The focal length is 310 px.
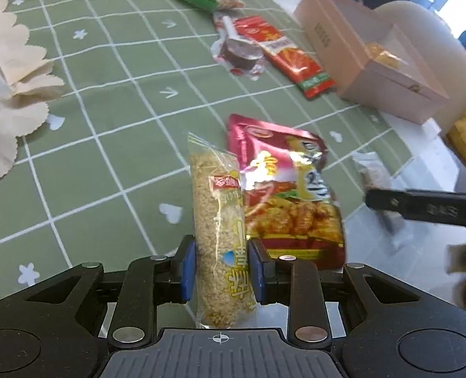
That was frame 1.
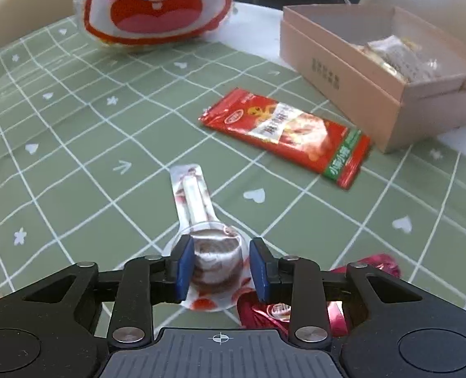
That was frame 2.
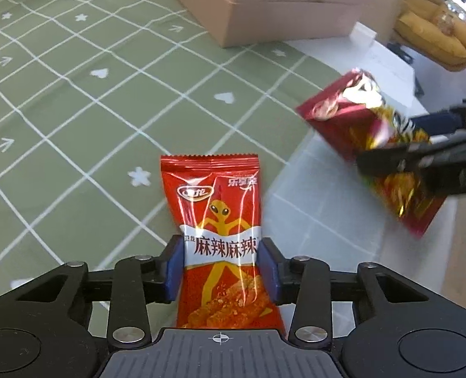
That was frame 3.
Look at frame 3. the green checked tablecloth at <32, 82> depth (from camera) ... 21 cm
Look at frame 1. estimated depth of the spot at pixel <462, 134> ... 145 cm
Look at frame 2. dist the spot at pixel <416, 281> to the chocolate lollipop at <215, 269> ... 13 cm
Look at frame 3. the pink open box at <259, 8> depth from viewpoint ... 26 cm
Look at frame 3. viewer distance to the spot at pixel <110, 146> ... 20 cm
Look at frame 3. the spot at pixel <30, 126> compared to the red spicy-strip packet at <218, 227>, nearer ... the red spicy-strip packet at <218, 227>
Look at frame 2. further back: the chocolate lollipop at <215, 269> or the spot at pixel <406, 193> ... the spot at pixel <406, 193>
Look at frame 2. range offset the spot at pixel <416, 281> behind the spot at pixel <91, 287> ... 9 cm
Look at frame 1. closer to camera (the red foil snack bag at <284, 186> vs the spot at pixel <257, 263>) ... the spot at pixel <257, 263>
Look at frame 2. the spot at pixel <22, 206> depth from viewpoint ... 21 cm
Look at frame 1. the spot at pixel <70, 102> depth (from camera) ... 20 cm
